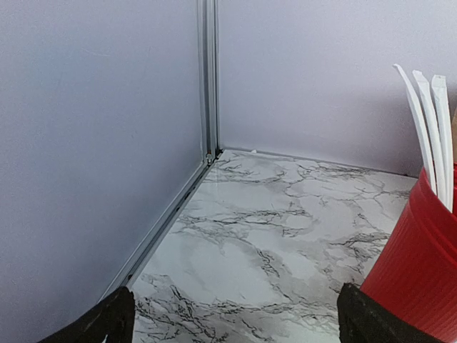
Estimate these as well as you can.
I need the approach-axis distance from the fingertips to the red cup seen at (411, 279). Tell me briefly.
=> Roughly 1.1 centimeters.
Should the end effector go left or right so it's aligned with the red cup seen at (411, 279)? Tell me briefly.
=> Should be right.
